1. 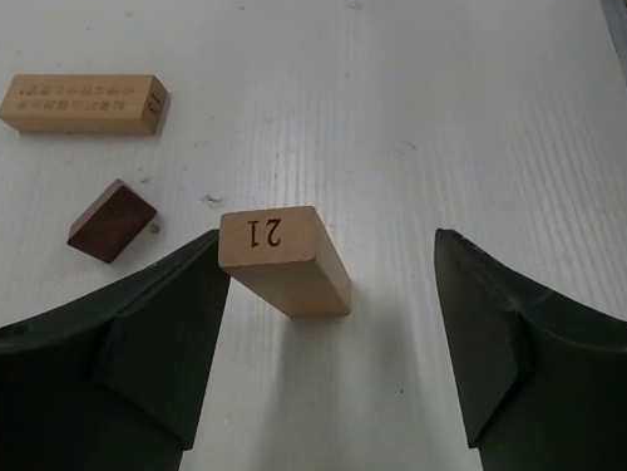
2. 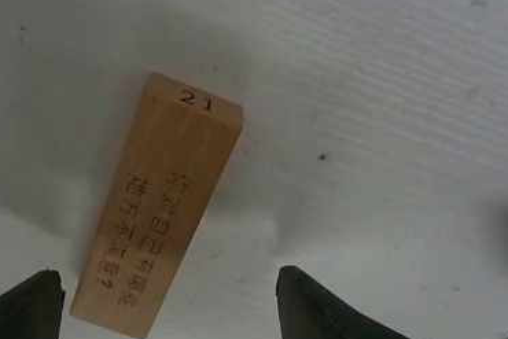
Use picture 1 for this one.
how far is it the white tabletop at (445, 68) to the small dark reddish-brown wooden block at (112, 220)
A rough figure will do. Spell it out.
Sixteen centimetres.
